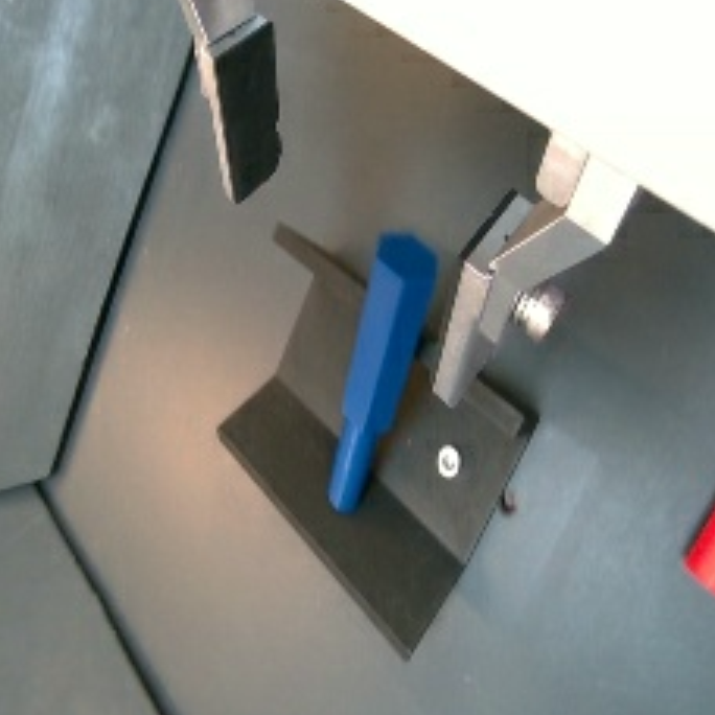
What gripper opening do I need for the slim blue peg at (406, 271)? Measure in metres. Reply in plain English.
The slim blue peg at (406, 271) is roughly 0.019 metres across.
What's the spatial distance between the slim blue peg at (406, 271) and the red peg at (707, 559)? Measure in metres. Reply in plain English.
Between the slim blue peg at (406, 271) and the red peg at (707, 559), the distance is 0.125 metres.
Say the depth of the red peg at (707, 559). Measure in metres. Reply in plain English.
In camera coordinates, the red peg at (707, 559) has a depth of 0.161 metres.
